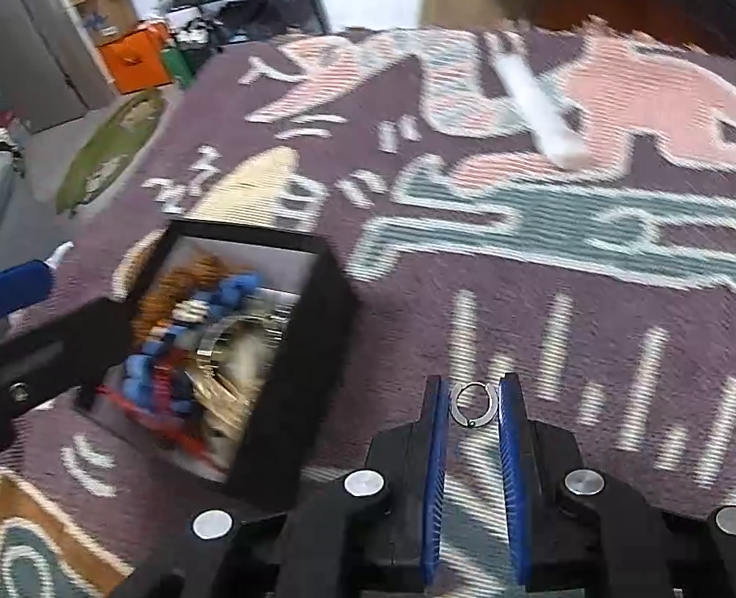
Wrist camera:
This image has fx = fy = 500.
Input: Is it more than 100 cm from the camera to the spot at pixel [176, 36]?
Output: yep
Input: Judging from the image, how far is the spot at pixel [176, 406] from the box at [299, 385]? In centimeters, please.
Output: 6.4 cm
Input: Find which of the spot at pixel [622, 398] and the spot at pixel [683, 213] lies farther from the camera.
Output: the spot at pixel [683, 213]
